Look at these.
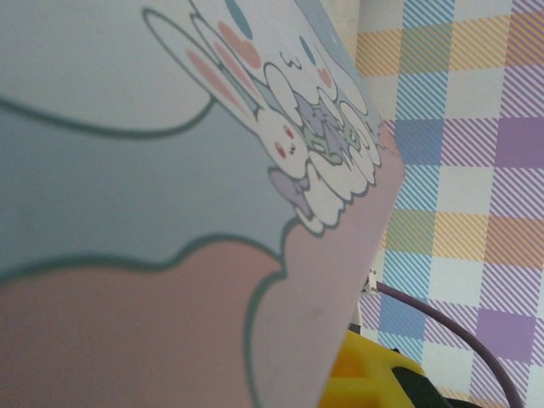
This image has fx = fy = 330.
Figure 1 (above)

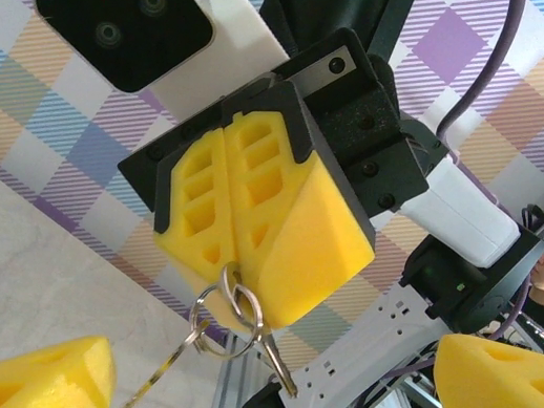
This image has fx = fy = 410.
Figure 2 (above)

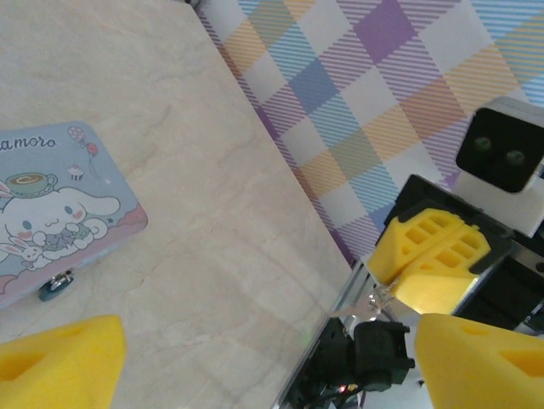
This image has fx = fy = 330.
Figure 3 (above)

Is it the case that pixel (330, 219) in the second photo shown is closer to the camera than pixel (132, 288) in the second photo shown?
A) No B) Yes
B
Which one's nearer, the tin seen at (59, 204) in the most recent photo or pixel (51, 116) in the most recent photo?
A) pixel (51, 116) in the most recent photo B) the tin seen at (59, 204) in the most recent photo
B
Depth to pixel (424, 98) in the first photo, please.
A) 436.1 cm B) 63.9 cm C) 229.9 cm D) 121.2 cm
B
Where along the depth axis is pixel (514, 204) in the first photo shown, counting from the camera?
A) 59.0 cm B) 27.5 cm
A
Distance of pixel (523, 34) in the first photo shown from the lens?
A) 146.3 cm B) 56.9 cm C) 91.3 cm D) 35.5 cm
B
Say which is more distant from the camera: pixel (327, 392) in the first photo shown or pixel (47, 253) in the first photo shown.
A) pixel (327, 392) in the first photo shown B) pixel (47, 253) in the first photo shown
A
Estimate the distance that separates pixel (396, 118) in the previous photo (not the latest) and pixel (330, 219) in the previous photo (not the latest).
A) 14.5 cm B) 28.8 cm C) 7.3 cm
C
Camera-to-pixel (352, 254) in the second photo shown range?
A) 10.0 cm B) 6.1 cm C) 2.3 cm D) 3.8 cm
A
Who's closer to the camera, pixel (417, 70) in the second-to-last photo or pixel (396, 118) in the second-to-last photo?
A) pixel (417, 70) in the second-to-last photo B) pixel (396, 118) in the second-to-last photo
B
